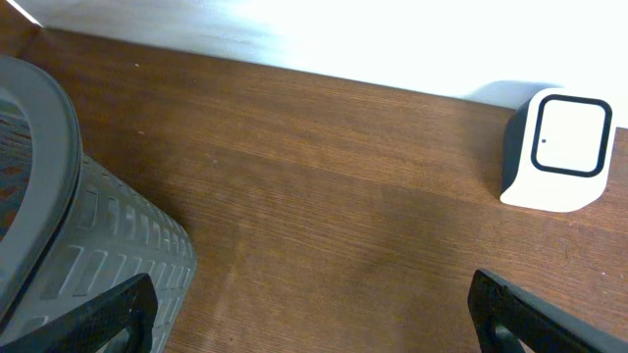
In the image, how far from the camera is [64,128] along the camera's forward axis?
0.160 m

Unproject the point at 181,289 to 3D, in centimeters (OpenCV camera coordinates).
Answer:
(-15.4, 12.9, 36.3)

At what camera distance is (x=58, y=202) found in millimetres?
147

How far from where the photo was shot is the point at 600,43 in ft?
1.080

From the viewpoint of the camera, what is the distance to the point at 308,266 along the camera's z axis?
0.393 m

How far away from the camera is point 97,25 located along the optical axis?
0.528 m

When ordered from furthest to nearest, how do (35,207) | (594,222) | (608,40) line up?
(594,222) > (608,40) > (35,207)

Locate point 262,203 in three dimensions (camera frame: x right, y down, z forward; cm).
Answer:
(-7.1, 3.5, 42.5)

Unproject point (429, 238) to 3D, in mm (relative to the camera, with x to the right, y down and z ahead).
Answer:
(141, 76, 395)

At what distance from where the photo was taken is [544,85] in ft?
1.304

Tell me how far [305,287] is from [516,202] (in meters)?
0.283

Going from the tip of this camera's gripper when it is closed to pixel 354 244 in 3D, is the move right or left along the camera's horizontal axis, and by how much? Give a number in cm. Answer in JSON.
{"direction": "right", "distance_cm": 5.0}

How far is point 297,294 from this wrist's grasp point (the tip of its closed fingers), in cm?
30.7

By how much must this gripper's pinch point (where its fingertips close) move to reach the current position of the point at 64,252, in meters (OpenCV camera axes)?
(-0.133, 0.006, 0.073)

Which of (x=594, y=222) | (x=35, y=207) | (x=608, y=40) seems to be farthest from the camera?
(x=594, y=222)

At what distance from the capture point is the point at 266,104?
47.7 centimetres

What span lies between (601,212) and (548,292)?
0.422 ft

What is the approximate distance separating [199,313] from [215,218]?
0.384 feet

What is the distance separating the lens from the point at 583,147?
0.344 m

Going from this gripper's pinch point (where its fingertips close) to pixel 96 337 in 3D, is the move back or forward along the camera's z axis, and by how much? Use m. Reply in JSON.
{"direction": "back", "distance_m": 0.025}

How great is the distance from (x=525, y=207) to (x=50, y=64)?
2.498ft

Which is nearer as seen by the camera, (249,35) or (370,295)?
(370,295)

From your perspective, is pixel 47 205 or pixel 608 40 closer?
pixel 47 205

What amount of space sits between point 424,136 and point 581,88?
0.627 feet

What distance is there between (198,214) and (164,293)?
0.131 meters

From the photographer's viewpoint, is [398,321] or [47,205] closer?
[47,205]

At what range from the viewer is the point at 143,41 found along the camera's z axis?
52.9 cm
